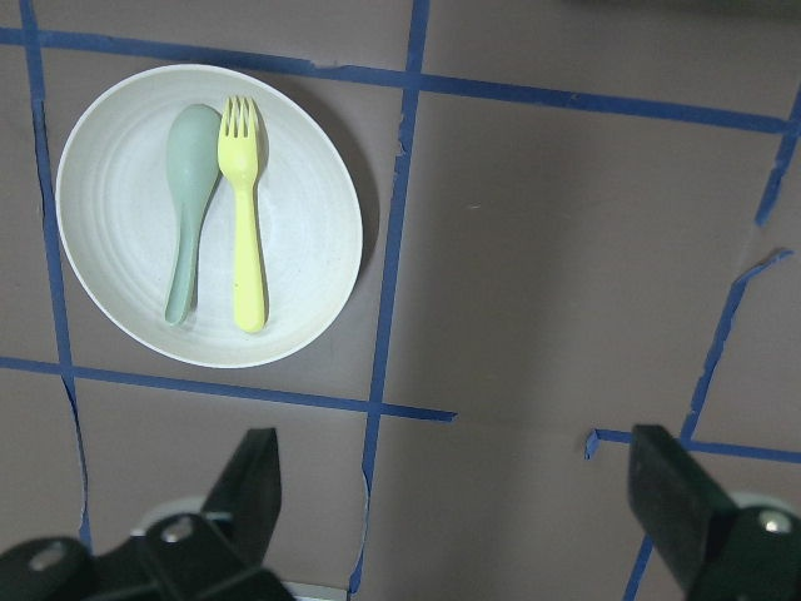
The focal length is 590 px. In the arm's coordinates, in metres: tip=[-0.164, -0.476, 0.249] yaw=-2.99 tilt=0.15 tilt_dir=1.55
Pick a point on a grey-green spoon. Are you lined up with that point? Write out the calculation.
Grey-green spoon: at (189, 199)
Where the gripper would land: (444, 226)
Error right in the picture ≈ -0.165 m
Error up in the picture ≈ 0.024 m
Picture right, in the arm's axes = (cos(yaw), sin(yaw)) = (cos(-2.99), sin(-2.99)) = (-0.989, -0.151)
Picture up, in the arm's axes = (-sin(yaw), cos(yaw)) = (0.151, -0.989)
Move = error right × picture right + error up × picture up = -0.165 × (-0.989, -0.151) + 0.024 × (0.151, -0.989) = (0.167, 0.001) m
Target = tip + move = (-0.164, -0.476) + (0.167, 0.001) = (0.003, -0.475) m
Distance to move = √(0.167² + 0.001²) = 0.167 m
Lined up (within 0.02 m)? 0.167 ≥ 0.02, so no
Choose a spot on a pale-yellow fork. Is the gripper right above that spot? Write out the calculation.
Pale-yellow fork: at (245, 212)
Where the gripper would land: (444, 226)
Error right in the picture ≈ -0.131 m
Error up in the picture ≈ 0.015 m
Picture right, in the arm's axes = (cos(yaw), sin(yaw)) = (cos(-2.99), sin(-2.99)) = (-0.989, -0.151)
Picture up, in the arm's axes = (-sin(yaw), cos(yaw)) = (0.151, -0.989)
Move = error right × picture right + error up × picture up = -0.131 × (-0.989, -0.151) + 0.015 × (0.151, -0.989) = (0.132, 0.005) m
Target = tip + move = (-0.164, -0.476) + (0.132, 0.005) = (-0.032, -0.471) m
Distance to move = √(0.132² + 0.005²) = 0.132 m
Lined up (within 0.02 m)? 0.132 ≥ 0.02, so no
